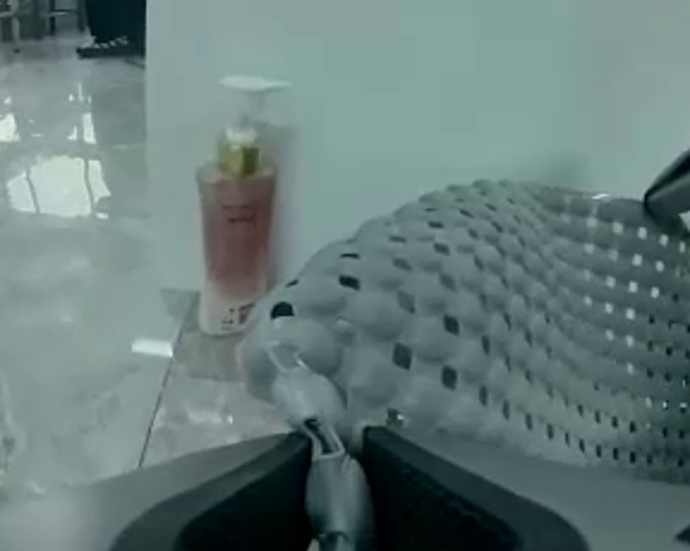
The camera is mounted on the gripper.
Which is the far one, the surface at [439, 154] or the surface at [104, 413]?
The surface at [439, 154].
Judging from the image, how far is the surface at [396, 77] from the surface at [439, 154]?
8.9 cm.
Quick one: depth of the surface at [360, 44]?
27.0 cm.
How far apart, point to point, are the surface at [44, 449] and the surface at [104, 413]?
5.9 cm.
